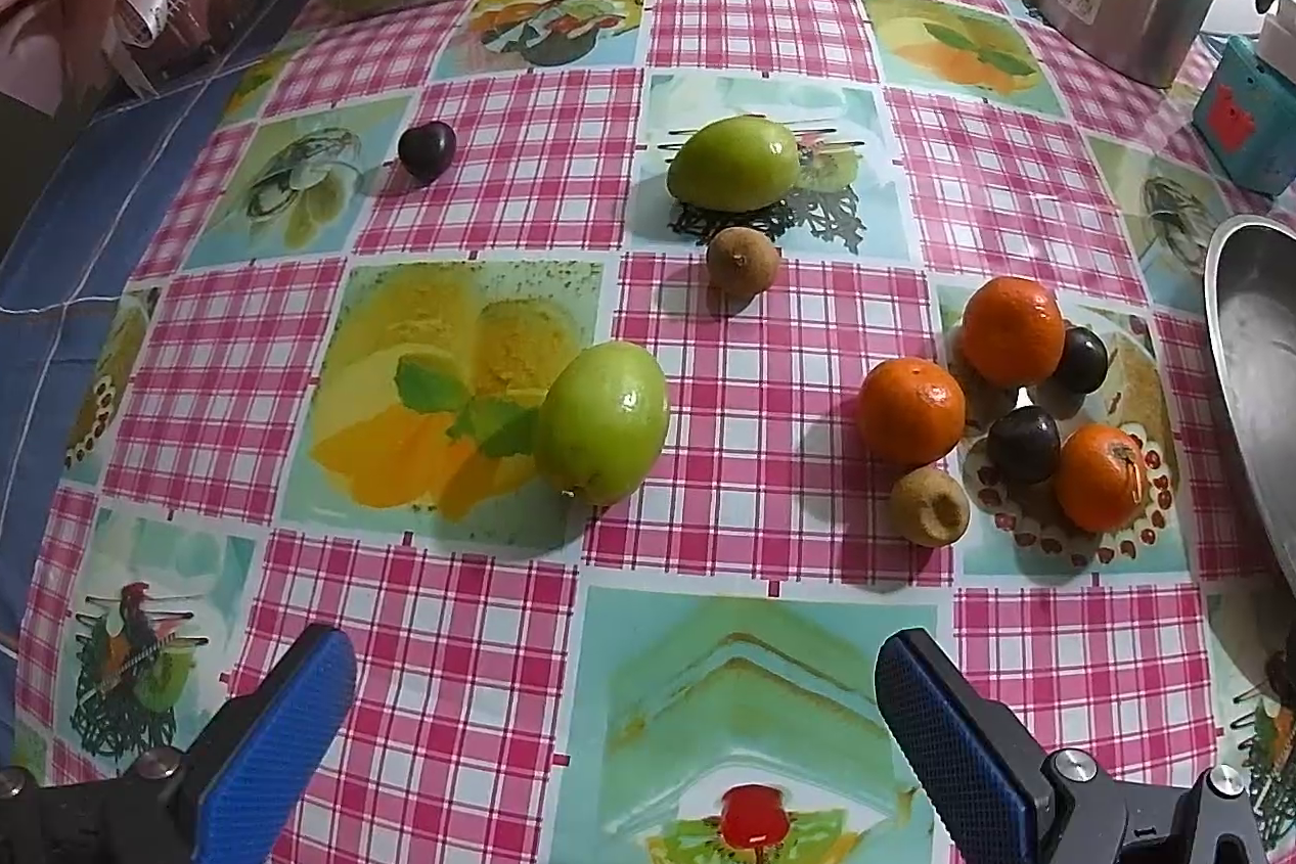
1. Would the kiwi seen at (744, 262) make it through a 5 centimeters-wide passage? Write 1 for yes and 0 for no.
1
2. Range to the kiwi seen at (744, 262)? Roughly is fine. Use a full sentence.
Measured from the camera, the kiwi seen at (744, 262) is 8 inches away.
